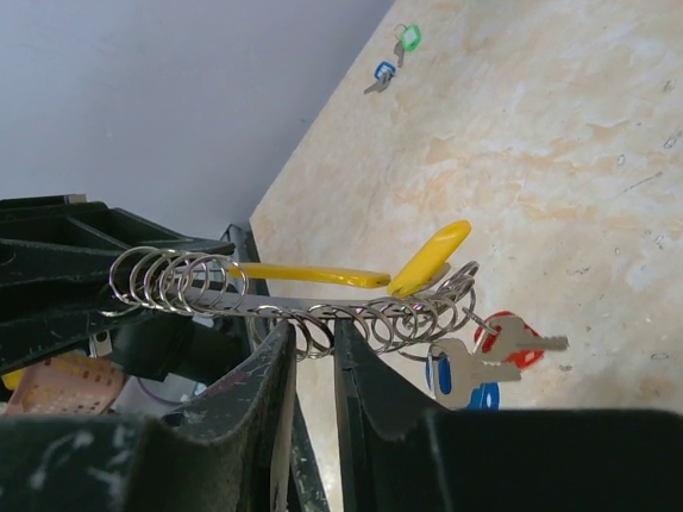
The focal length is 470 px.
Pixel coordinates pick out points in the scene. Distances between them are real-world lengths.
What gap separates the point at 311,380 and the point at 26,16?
0.581 metres

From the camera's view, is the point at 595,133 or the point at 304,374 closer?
the point at 595,133

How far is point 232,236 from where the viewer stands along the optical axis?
30.15 inches

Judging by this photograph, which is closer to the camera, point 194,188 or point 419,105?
point 419,105

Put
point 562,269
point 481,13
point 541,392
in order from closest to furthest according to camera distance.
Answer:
1. point 541,392
2. point 562,269
3. point 481,13

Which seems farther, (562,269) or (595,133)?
(595,133)

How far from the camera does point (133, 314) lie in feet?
0.562

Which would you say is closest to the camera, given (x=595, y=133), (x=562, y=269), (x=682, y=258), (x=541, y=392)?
(x=682, y=258)

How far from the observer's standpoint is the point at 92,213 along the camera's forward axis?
0.206 m

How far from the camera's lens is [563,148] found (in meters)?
0.301

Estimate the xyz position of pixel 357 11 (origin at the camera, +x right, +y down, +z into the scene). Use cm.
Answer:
(2.3, -35.8, 68.6)

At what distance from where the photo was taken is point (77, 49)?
0.611 metres

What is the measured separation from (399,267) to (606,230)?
161 mm

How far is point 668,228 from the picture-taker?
0.746 feet

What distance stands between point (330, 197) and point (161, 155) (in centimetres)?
32.2

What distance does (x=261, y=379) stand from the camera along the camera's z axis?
0.092 meters

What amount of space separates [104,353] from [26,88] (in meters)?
0.564

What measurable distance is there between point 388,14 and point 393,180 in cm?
32.3

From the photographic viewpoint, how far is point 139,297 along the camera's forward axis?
0.160m

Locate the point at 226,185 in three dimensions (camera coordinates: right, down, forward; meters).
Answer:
(-0.187, -0.115, 0.757)

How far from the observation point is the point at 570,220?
273 mm

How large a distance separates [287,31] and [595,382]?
62.5cm

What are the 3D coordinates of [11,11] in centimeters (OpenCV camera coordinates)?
(-41.3, -30.6, 57.2)
